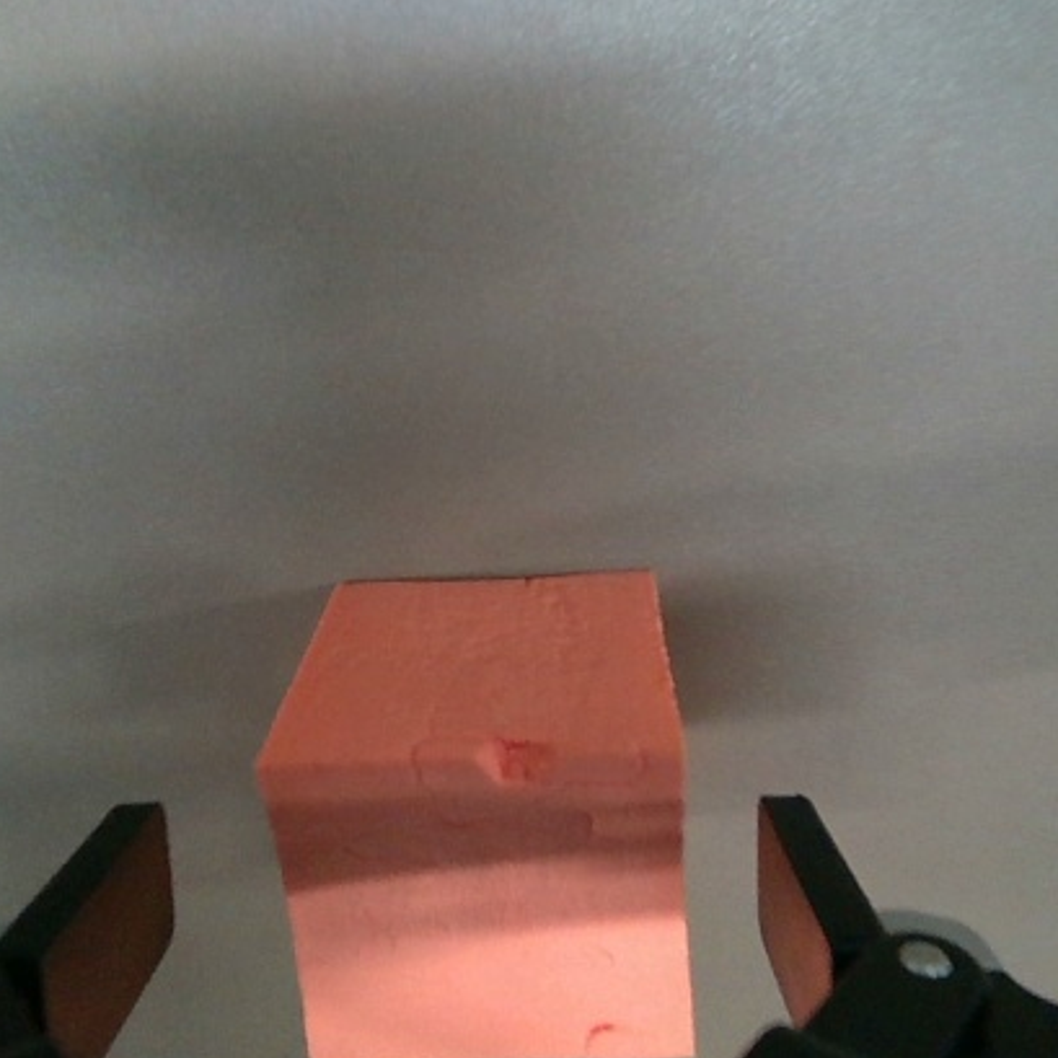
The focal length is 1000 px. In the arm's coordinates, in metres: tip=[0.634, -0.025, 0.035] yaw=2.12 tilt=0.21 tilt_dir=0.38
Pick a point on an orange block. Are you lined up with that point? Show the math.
Orange block: pixel (487, 842)
Going straight down, the gripper lands at: (465, 818)
Offset right in the image ≈ 0.006 m
Offset up in the image ≈ 0.013 m, ignoring height (the point only appears below the landing spot because of the viewpoint)
Image right, in the arm's axes = (cos(yaw), sin(yaw)) = (cos(2.12), sin(2.12)) = (-0.522, 0.853)
Image up, in the arm's axes = (-sin(yaw), cos(yaw)) = (-0.853, -0.522)
Move = offset right × image right + offset up × image up = 0.006 × (-0.522, 0.853) + 0.013 × (-0.853, -0.522) = (-0.014, -0.002) m
New position = tip + move = (0.634, -0.025) + (-0.014, -0.002) = (0.620, -0.027) m
Distance to move = √((-0.014)² + (-0.002)²) = 0.014 m
Lined up (within 0.02 m)? 0.014 < 0.02, so yes
